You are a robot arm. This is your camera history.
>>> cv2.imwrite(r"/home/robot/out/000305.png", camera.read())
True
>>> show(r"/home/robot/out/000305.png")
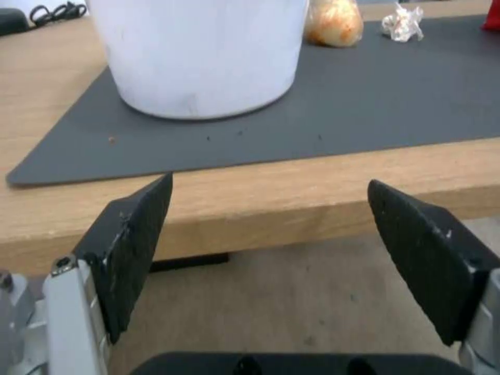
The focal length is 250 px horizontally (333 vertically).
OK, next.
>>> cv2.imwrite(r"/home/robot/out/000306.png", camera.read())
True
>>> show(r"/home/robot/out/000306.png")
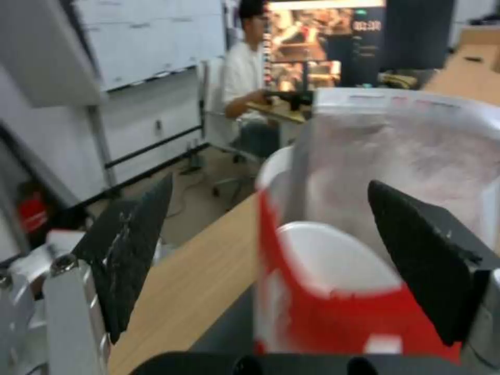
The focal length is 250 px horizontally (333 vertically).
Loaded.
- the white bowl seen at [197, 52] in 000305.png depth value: 0.186 m
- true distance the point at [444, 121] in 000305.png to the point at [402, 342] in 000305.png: 0.879 m
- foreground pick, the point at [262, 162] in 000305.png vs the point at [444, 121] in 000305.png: the point at [262, 162] in 000305.png
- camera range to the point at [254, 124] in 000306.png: 1.993 m
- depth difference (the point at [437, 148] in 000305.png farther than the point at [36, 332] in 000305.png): 0.119 m
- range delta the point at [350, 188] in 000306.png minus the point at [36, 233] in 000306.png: -1.523 m
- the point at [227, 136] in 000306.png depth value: 2.097 m
